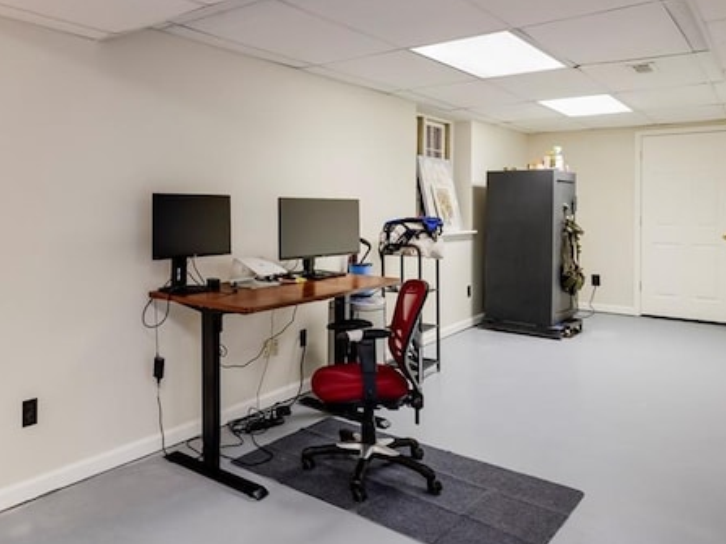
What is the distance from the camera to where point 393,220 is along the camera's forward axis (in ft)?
16.2

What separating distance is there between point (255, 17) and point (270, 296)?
1.40 meters

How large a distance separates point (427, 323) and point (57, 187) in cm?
349

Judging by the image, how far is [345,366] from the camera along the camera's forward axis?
9.99 feet

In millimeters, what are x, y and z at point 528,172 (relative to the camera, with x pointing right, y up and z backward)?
(1745, 1042, -6103)

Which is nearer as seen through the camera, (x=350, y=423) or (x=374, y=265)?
(x=350, y=423)

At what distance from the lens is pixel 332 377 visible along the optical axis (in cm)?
287

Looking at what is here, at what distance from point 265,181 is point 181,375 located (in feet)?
4.34

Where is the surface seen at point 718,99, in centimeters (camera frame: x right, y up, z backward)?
(314, 152, -508)

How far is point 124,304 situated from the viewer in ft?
10.0

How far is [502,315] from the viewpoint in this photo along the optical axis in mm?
6332

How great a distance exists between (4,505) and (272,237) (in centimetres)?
203

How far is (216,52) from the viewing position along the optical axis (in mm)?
3434

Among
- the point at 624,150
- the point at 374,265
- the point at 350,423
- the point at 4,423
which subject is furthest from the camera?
the point at 624,150

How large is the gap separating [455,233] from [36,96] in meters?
4.18

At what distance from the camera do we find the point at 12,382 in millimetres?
2644

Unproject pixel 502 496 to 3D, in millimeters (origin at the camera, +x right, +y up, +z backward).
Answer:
(646, -1034, -2700)

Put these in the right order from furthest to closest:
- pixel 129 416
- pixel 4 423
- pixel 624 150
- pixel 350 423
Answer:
pixel 624 150 → pixel 350 423 → pixel 129 416 → pixel 4 423

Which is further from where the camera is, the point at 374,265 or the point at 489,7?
the point at 374,265

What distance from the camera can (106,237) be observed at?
2.95 m

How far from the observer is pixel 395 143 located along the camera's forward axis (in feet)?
16.3

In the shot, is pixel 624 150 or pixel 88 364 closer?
pixel 88 364

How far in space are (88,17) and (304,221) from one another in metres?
1.72
